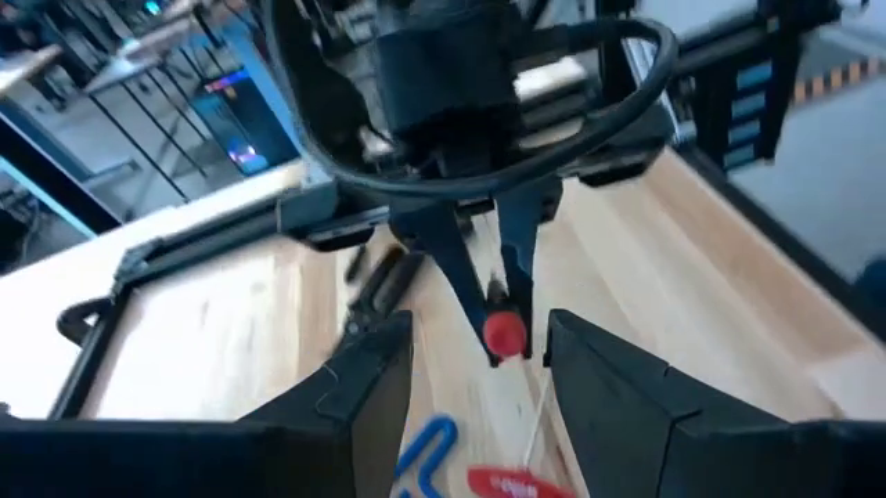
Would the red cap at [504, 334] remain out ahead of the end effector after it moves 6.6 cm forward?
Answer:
No
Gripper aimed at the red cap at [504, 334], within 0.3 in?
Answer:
No
